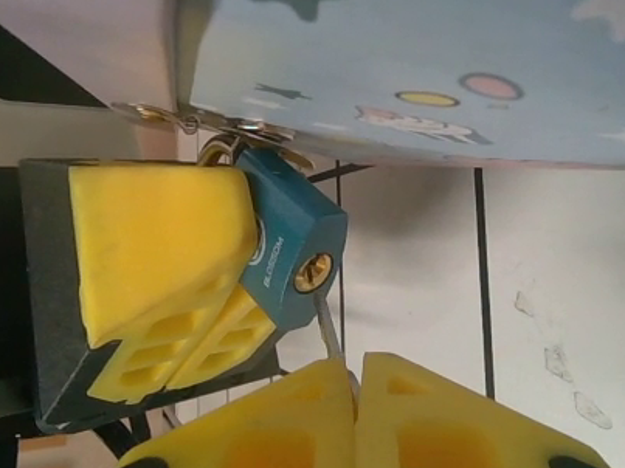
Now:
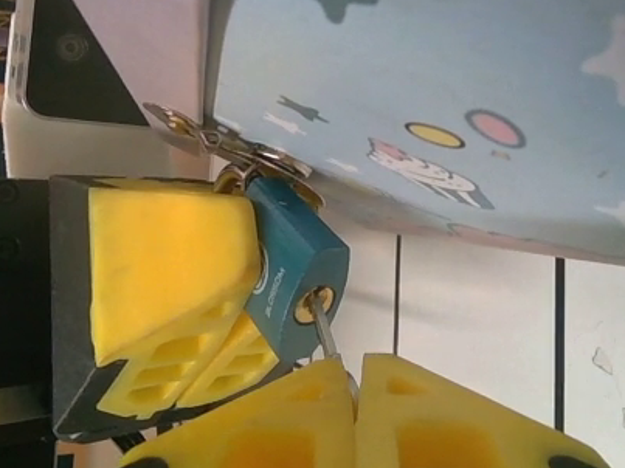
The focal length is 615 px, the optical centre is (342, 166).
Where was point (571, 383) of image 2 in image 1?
[498, 333]
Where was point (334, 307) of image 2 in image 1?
moved
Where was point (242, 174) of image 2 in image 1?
moved
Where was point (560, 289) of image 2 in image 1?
[482, 237]
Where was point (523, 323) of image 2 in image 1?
[452, 279]
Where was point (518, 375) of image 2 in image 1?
[450, 334]
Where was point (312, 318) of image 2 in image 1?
moved
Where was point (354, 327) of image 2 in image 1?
hidden
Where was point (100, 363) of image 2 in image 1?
moved
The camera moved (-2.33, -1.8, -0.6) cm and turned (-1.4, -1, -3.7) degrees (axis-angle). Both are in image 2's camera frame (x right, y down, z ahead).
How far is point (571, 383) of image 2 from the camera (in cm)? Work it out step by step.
Match in image 1: (498, 333)
Lens distortion: small
With the camera's turn undone = (498, 333) rotated by (1.4, 1, 3.7) degrees = (498, 328)
Parallax in x = 498 - 571 = -73 px
Pixels from centre = 498 - 342 = 156 px
Depth = (focal length × move right - pixels from centre × move ahead) / parallax = (615 × (-2.33) - 156 × (-0.6)) / (-73) = (-1432.95 - (-93.6)) / (-73) = -1339.35 / (-73) = 18.3 cm
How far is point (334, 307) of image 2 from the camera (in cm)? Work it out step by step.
Match in image 1: it moved, so can't triangulate
Depth ≈ 11.1 cm
